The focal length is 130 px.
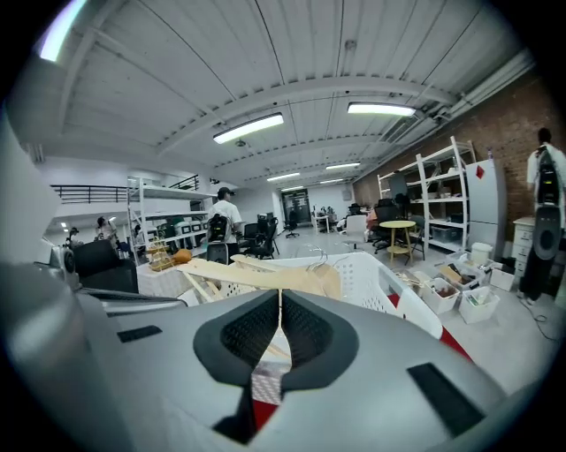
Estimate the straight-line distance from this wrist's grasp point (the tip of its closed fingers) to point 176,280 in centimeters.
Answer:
178.8

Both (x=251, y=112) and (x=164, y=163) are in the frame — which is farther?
(x=164, y=163)

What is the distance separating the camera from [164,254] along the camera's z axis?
1.247m

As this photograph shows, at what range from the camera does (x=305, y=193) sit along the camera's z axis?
5649 mm

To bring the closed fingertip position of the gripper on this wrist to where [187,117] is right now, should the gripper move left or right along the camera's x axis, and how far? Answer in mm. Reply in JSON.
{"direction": "left", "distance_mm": 1513}

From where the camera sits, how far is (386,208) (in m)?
2.527

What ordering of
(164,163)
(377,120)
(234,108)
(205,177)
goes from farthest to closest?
(205,177)
(164,163)
(377,120)
(234,108)

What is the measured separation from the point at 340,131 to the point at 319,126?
0.580 metres

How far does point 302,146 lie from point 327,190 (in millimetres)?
2598

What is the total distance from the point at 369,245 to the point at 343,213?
8.194 ft

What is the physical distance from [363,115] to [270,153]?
2.473m

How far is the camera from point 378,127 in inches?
90.25

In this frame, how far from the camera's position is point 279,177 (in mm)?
4741

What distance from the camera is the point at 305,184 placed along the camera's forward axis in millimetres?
5456

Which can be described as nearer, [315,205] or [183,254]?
[183,254]

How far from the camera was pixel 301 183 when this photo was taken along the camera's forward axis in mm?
5489

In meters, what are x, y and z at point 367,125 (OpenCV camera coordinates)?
(1.915, -2.214, 2.290)

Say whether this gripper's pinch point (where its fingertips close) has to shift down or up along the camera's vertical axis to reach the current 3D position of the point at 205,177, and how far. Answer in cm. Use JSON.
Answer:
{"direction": "up", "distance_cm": 149.1}

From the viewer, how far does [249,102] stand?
1.467m

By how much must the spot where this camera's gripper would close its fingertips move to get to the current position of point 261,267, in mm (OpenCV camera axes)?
(-48, 61, 235)

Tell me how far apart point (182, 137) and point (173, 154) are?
105.7 cm

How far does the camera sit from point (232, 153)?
318.9 cm

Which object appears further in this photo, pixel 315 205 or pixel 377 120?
pixel 315 205

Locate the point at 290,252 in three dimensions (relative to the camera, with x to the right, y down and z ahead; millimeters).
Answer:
(243, 834, 3798)

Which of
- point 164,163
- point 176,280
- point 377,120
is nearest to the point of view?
point 176,280

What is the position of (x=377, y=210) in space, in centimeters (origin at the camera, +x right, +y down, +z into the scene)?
(212.0, -30.4, 260.7)

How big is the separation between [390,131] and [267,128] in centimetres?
295.5
